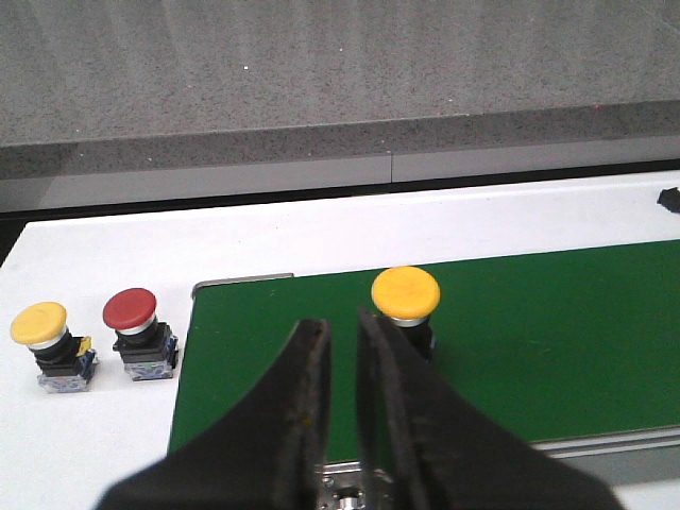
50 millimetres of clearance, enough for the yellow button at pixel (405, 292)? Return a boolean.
True

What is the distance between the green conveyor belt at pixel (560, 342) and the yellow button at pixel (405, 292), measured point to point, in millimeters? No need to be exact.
122

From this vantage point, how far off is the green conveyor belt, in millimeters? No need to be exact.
348

